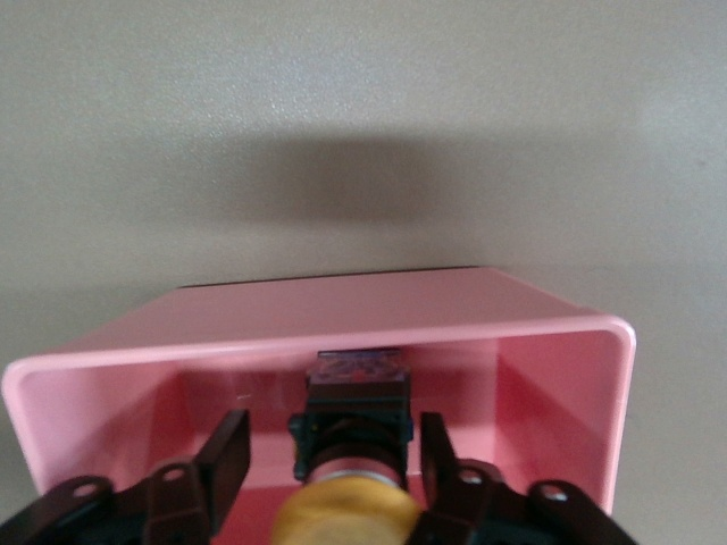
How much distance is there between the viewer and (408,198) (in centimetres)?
16.4

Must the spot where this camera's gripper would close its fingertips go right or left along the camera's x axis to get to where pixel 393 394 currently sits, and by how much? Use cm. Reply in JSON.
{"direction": "right", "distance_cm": 1.9}

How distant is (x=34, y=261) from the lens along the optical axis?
16.3cm

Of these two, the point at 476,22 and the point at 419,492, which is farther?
the point at 419,492

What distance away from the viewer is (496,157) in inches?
6.35

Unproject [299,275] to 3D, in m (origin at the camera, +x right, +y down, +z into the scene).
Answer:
(-0.026, 0.000, 0.170)

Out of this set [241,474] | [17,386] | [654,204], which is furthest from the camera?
[654,204]

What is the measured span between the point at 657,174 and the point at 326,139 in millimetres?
126

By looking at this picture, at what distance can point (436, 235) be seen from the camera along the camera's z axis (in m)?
0.168

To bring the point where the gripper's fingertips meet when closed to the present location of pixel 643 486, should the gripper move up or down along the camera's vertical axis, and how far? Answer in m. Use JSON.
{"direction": "down", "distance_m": 0.042}

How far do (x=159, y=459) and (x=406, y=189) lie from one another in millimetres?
130

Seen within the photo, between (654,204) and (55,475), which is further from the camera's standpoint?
(654,204)

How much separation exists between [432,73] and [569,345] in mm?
101

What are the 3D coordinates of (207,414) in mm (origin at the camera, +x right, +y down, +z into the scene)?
(-66, 58, 182)

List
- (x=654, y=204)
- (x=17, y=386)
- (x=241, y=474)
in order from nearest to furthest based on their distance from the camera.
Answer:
(x=17, y=386)
(x=241, y=474)
(x=654, y=204)

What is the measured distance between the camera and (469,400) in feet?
0.615

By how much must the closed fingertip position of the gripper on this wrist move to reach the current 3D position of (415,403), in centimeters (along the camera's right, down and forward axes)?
(3.2, -0.5, 2.3)

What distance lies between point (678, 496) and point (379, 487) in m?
0.195

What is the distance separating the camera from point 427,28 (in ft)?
0.486

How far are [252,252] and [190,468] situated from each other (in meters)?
0.079

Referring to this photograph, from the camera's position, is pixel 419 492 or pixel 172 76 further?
pixel 419 492

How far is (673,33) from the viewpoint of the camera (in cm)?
15.3

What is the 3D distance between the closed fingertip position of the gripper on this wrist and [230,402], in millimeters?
49

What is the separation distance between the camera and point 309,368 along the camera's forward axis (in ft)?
0.585

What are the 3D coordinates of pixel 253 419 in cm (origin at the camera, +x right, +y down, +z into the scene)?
(-4.7, 6.1, 18.4)

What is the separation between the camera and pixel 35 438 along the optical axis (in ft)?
0.328

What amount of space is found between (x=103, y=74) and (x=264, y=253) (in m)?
0.080
